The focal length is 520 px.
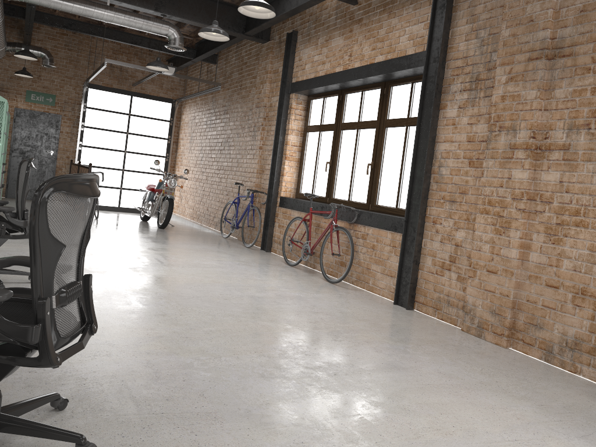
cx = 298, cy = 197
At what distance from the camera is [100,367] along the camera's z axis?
112 inches

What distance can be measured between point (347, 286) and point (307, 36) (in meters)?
3.96

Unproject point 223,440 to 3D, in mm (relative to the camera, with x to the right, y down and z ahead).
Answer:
(-322, 1053, 2234)

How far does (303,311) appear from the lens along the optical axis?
4679 mm

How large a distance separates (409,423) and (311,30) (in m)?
6.39

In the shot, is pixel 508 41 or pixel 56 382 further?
pixel 508 41

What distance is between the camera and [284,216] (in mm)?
7992

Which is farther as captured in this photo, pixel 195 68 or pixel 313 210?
pixel 195 68

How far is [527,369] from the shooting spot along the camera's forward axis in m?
3.77

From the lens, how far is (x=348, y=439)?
2377 millimetres

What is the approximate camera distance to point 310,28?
25.8 ft

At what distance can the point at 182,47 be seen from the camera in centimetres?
797

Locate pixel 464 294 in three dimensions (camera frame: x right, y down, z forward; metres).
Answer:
(1.53, 0.90, 4.76)

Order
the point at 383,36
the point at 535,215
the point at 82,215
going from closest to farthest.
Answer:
the point at 82,215 → the point at 535,215 → the point at 383,36

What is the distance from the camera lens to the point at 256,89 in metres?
9.30

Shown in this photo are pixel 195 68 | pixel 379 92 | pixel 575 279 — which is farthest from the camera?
pixel 195 68

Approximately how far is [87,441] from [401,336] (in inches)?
112

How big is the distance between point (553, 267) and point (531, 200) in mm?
569

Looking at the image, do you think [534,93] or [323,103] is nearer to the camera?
[534,93]

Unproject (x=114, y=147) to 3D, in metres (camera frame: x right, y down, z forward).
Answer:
(-4.63, -1.26, 13.05)

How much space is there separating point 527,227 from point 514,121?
35.6 inches

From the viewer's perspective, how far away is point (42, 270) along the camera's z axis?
5.79ft

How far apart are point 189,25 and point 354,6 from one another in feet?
17.4
